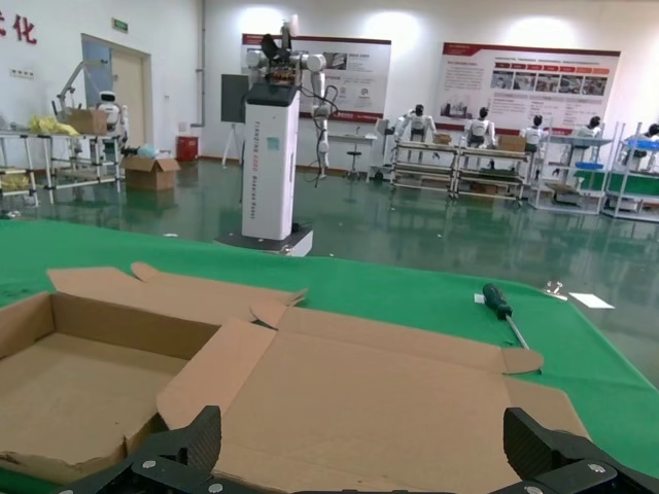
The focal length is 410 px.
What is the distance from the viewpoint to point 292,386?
0.390 meters

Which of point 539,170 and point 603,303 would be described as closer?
point 603,303

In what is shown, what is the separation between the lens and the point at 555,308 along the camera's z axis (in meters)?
0.698

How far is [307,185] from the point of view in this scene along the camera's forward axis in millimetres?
5862

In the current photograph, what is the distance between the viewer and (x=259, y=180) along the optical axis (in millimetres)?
2516

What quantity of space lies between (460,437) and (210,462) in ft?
0.893

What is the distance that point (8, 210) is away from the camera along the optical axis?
12.226ft

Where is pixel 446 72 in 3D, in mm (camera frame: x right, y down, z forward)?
(1745, -2697, 6109)

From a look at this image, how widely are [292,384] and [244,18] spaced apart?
7.306 metres

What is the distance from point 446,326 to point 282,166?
2031mm

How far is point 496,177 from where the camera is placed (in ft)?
19.057

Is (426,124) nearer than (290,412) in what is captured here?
No

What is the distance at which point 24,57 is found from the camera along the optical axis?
4520mm

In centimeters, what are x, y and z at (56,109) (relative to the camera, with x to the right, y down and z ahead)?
(-336.6, -171.0, 487.0)

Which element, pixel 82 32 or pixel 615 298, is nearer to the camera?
pixel 615 298

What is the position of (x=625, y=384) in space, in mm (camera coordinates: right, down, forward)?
(366, 168, 497)

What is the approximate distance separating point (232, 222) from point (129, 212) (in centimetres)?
106.9

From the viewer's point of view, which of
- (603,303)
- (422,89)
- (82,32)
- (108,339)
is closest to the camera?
(108,339)

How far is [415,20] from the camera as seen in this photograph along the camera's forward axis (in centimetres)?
599.5

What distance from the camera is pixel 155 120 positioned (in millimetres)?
6254

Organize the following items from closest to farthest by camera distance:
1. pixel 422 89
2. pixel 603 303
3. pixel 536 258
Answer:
pixel 603 303 < pixel 536 258 < pixel 422 89

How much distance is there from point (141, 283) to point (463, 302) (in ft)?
1.757

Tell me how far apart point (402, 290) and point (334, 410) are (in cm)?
38.5
